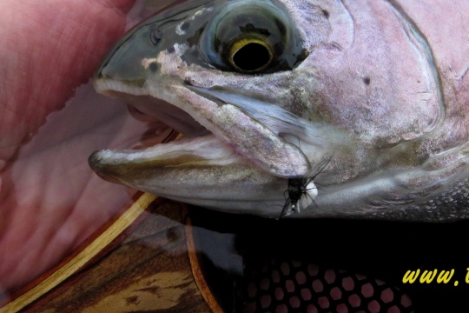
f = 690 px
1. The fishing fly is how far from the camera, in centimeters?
14.0
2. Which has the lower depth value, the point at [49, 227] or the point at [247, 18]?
point at [247, 18]
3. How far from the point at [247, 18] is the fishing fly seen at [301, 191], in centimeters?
3.6
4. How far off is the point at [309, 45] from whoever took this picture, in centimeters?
13.4
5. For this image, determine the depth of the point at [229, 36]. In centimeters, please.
13.1
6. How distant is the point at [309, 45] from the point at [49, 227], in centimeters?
8.8
